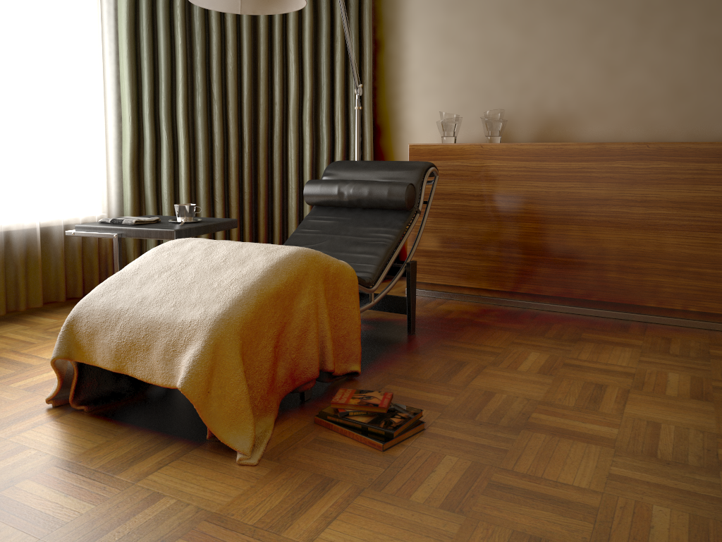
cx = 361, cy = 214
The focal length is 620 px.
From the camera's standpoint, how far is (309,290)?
2.06 meters

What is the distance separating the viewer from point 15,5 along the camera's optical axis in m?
3.05

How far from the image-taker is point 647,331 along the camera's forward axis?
296cm

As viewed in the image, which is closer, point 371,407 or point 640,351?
point 371,407

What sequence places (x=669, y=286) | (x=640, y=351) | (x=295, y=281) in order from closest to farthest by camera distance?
1. (x=295, y=281)
2. (x=640, y=351)
3. (x=669, y=286)

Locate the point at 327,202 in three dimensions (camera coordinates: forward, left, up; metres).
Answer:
(3.06, 0.16, 0.06)

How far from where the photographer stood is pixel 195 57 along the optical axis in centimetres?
364

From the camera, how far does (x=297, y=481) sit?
158 cm

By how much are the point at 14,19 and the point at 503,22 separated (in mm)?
2664

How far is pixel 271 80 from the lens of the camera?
3897 millimetres

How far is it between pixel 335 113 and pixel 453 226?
106 centimetres

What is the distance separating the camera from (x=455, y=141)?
3.68m

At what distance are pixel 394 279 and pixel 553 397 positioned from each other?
2.86 feet

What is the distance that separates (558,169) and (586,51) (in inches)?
31.4

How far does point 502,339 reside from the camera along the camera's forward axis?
2.82m

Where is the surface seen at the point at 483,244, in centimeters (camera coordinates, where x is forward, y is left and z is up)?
(348, -68, -17)

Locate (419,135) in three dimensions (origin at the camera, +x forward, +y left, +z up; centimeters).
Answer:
(408, -38, 52)

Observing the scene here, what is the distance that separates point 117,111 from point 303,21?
48.8 inches

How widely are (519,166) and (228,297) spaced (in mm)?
2032

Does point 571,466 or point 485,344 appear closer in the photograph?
point 571,466

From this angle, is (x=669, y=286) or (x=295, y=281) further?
(x=669, y=286)

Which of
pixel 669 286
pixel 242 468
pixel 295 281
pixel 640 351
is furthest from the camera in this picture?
pixel 669 286

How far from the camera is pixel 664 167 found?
3021 millimetres
